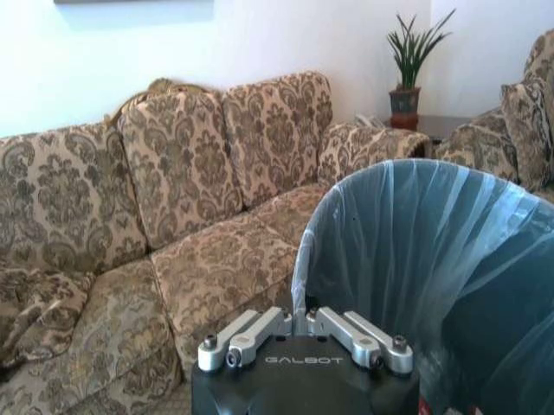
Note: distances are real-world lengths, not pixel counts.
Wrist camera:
straight-line distance point 439,196 to point 151,385 = 1.0 m
depth at point 159,341 = 0.9 m
the bin at 305,259 range from camera = 0.2 m
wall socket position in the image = not in this picture
